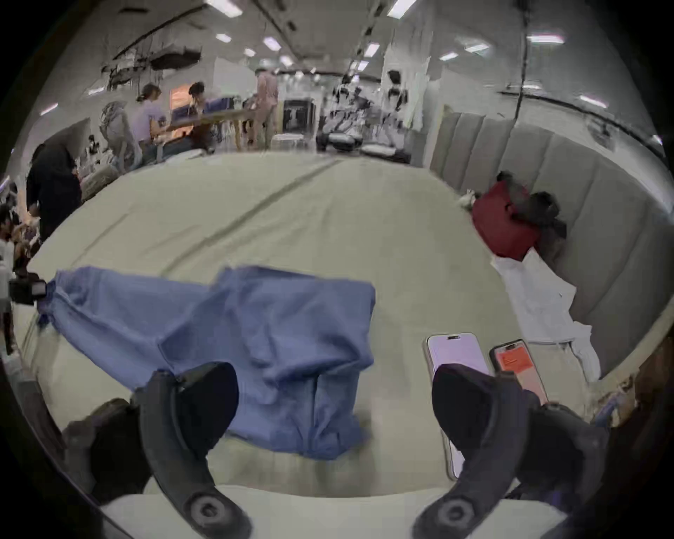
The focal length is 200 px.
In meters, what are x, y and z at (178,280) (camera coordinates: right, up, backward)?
(-0.211, -0.014, -0.212)

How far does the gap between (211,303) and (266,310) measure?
2.59 inches

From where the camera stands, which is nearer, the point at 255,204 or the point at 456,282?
the point at 456,282

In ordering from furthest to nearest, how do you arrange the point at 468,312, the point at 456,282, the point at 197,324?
1. the point at 456,282
2. the point at 468,312
3. the point at 197,324

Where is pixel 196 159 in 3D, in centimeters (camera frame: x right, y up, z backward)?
(-71.5, 56.1, -74.9)

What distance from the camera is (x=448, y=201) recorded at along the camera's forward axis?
1.812 feet

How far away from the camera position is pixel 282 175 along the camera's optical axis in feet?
1.743

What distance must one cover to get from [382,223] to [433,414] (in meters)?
0.325

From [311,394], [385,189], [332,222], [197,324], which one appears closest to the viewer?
[311,394]

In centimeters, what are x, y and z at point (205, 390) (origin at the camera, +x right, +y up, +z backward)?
(-6.3, -5.8, -7.1)

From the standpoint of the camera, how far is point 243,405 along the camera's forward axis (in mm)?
127

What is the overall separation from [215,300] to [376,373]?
17.9 cm

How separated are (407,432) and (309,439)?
0.082m

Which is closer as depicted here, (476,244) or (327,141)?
(476,244)

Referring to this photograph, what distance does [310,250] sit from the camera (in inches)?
11.27

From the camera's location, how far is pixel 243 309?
184mm

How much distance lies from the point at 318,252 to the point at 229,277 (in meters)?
0.129

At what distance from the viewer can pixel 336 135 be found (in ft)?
9.898

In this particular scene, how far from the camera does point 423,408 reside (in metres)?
0.140

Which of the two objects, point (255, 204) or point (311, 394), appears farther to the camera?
point (255, 204)

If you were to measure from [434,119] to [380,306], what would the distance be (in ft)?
10.196

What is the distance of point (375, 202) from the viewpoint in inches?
17.68

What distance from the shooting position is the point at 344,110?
8.945 ft
